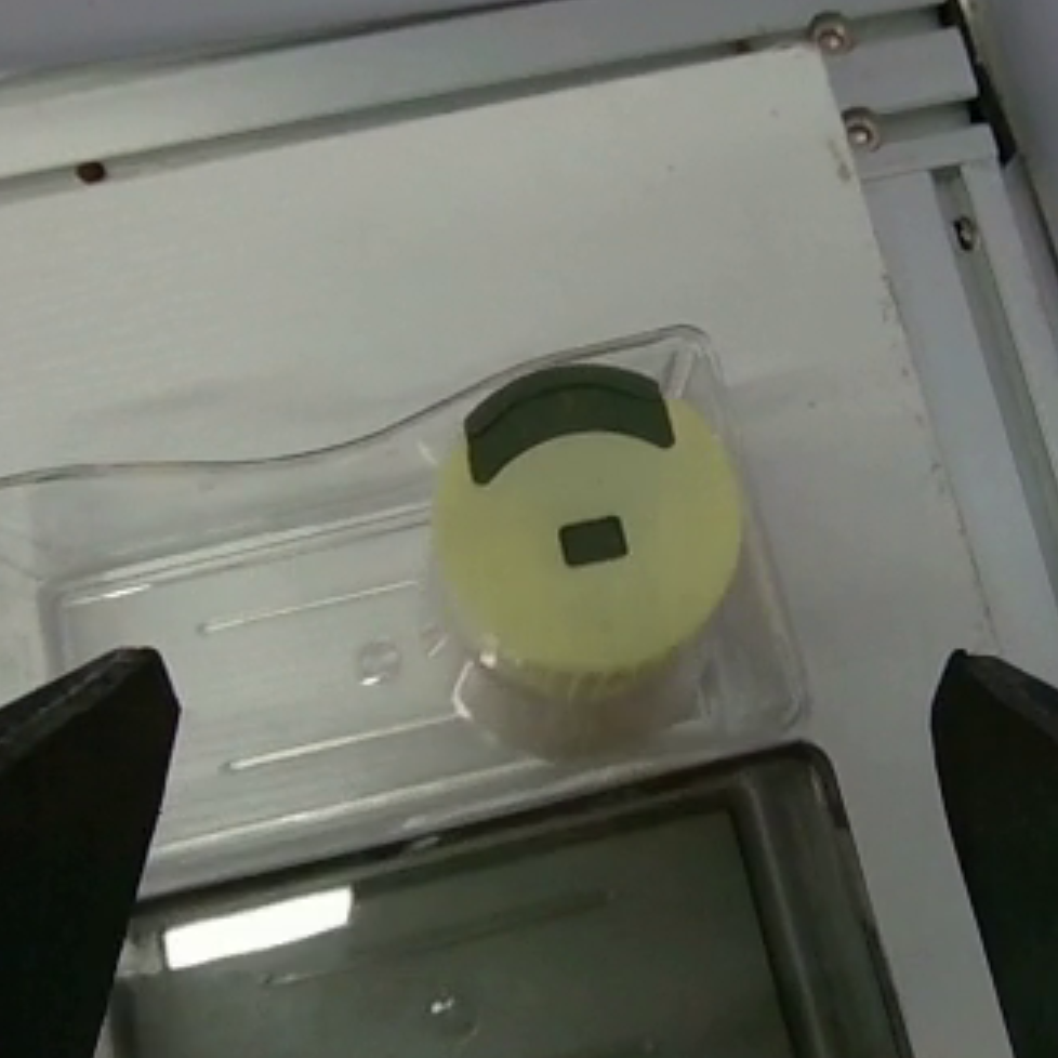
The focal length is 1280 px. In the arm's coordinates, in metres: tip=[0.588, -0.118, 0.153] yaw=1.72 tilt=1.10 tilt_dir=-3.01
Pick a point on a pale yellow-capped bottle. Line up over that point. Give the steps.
Pale yellow-capped bottle: at (589, 540)
Spot straight below the gripper: (540, 714)
Offset right in the picture ≈ 0.008 m
Offset up in the picture ≈ 0.024 m
Picture right, in the arm's axes = (cos(yaw), sin(yaw)) = (cos(1.72), sin(1.72)) = (-0.149, 0.989)
Picture up, in the arm's axes = (-sin(yaw), cos(yaw)) = (-0.989, -0.149)
Move = offset right * picture right + offset up * picture up = 0.008 * (-0.149, 0.989) + 0.024 * (-0.989, -0.149) = (-0.025, 0.004) m
Goal = tip + move = (0.588, -0.118) + (-0.025, 0.004) = (0.563, -0.114) m
Distance to move = sqrt((-0.025)^2 + 0.004^2) = 0.025 m
Already lined up (within 0.02 m)? 0.025 >= 0.02, so no
